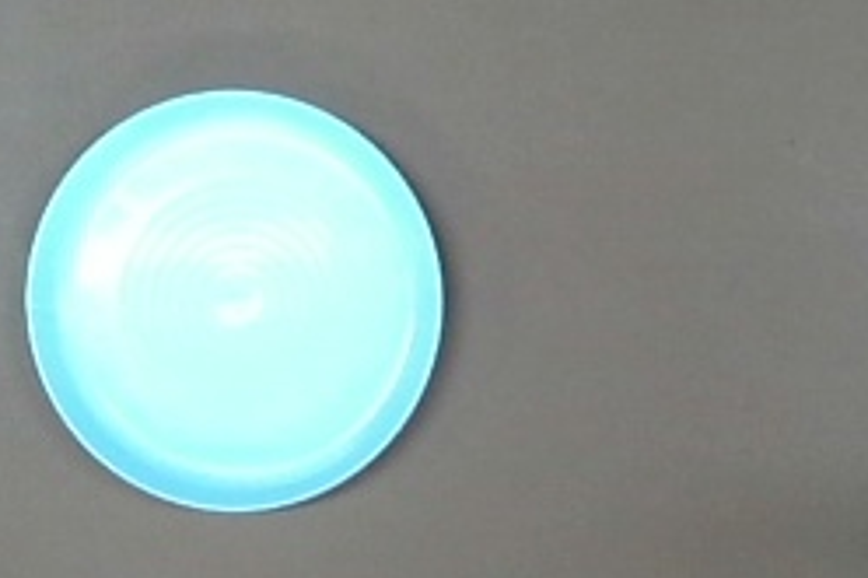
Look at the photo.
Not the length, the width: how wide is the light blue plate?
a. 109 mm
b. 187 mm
b

